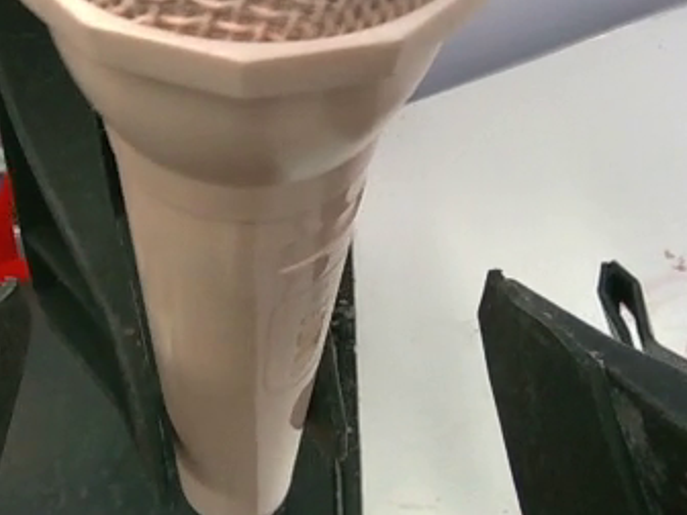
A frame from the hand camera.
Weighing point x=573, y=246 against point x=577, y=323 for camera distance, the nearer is point x=577, y=323.
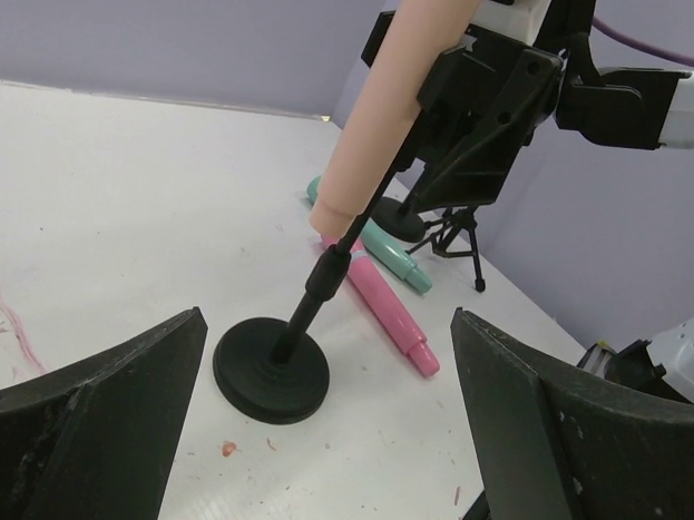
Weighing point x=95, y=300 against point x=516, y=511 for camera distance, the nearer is point x=516, y=511.
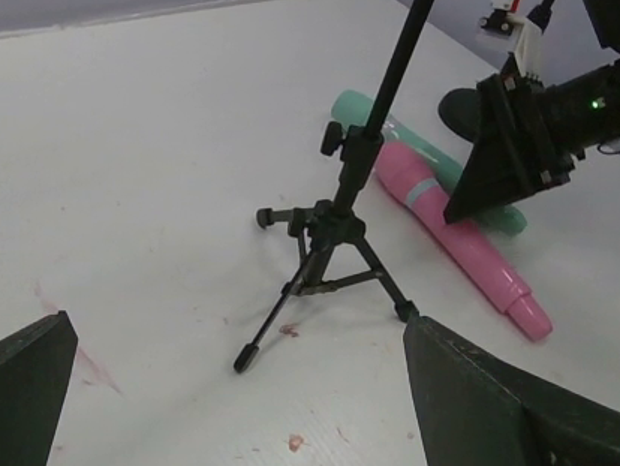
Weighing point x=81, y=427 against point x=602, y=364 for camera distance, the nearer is point x=81, y=427.
